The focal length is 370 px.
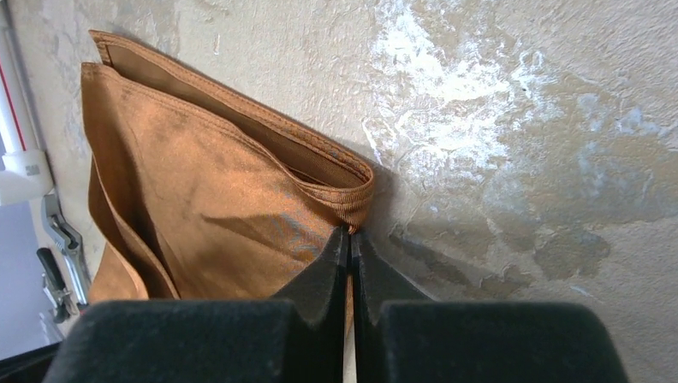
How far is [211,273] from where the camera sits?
23.6 centimetres

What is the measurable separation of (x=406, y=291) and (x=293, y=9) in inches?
4.74

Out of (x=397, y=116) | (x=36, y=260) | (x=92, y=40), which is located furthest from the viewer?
(x=36, y=260)

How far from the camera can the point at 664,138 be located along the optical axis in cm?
8.6

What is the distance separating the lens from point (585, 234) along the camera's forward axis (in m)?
0.10

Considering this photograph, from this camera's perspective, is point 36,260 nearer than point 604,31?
No

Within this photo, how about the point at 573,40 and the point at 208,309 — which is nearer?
the point at 208,309

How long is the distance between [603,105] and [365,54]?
7.6 cm

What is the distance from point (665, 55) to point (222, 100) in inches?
6.74

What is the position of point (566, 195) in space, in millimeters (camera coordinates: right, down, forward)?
(64, 1, 102)

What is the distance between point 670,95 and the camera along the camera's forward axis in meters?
0.08

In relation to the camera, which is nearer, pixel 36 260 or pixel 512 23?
pixel 512 23

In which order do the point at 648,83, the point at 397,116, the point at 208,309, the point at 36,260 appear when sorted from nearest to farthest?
the point at 208,309 → the point at 648,83 → the point at 397,116 → the point at 36,260

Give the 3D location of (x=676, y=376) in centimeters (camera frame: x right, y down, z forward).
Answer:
(9.0, 5.0, 9.4)

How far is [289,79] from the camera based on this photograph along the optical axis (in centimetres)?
15.8

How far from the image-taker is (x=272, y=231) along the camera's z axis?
18.5cm

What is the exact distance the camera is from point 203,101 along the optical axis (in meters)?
0.20

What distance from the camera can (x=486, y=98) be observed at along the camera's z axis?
110 millimetres

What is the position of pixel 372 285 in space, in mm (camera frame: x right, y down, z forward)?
(8, 22, 86)

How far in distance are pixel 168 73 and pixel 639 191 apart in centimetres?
22.3

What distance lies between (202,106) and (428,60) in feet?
0.43

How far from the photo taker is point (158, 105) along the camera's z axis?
22.5cm

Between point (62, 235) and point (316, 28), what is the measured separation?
0.39 metres
